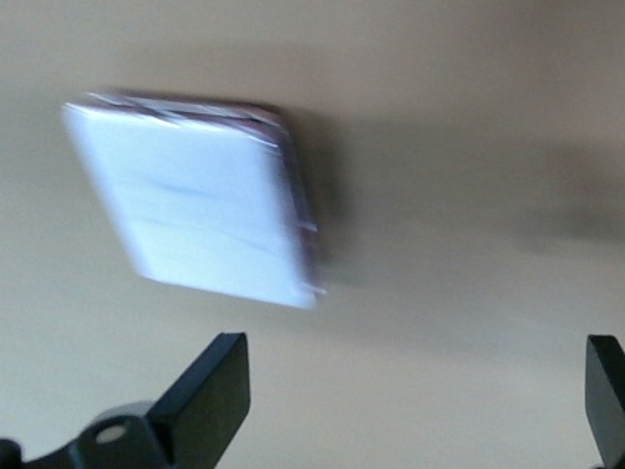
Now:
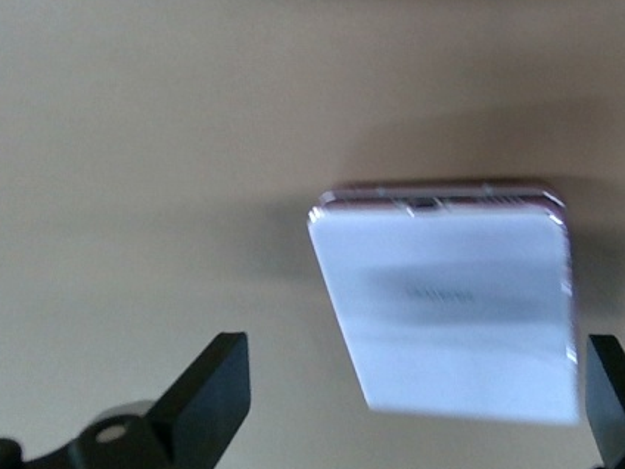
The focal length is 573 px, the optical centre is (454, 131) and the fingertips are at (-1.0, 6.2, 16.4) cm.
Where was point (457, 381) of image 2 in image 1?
[213, 265]
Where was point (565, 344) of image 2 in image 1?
[284, 242]
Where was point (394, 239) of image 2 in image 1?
[139, 141]
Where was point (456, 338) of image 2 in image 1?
[204, 229]
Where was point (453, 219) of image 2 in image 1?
[185, 130]
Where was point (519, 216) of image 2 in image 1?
[236, 131]
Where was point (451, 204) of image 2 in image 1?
[182, 118]
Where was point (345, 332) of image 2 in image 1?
[111, 212]
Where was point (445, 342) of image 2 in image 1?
[197, 232]
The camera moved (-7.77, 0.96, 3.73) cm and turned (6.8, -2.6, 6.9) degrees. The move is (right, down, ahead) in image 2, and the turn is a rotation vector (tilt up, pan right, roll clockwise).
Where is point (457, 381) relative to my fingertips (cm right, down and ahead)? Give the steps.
Same point in image 1: (213, 265)
Lens distortion: small
Without the rotation = (213, 265) rotated by (-6.8, 2.6, -6.9) degrees = (257, 363)
Shift in x = 257 - 457 = -200 px
Pixels from centre = 257 - 454 = -197 px
Depth = (focal length * move right - pixels from centre * move ahead) / shift = (573 * (-7.77) - (-197) * 3.73) / (-200) = (-4452.21 - (-734.81)) / (-200) = -3717.4 / (-200) = 18.6 cm
Right of the camera = (x - centre x) * depth / focal length = (457 - 454) * 18.6 / 573 = 0.1 cm
Down from the camera = (y - centre y) * depth / focal length = (381 - 131) * 18.6 / 573 = 8.1 cm
Offset = (right, down, depth) - fingertips = (0.1, 8.1, 18.6) - (-1.0, 6.2, 16.4) = (1.1, 1.9, 2.2) cm
Between the fingers? no
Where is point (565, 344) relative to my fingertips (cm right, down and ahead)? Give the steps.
Same point in image 1: (284, 242)
Lens distortion: small
Without the rotation = (284, 242) rotated by (-6.8, 2.6, -6.9) degrees = (326, 331)
Shift in x = 326 - 565 = -239 px
Pixels from centre = 326 - 454 = -128 px
Depth = (focal length * move right - pixels from centre * move ahead) / shift = (573 * (-7.77) - (-128) * 3.73) / (-239) = (-4452.21 - (-477.44)) / (-239) = -3974.77 / (-239) = 16.6 cm
Right of the camera = (x - centre x) * depth / focal length = (565 - 454) * 16.6 / 573 = 3.2 cm
Down from the camera = (y - centre y) * depth / focal length = (344 - 131) * 16.6 / 573 = 6.2 cm
Offset = (right, down, depth) - fingertips = (3.2, 6.2, 16.6) - (-1.0, 6.2, 16.4) = (4.2, 0.0, 0.2) cm
Between the fingers? maybe
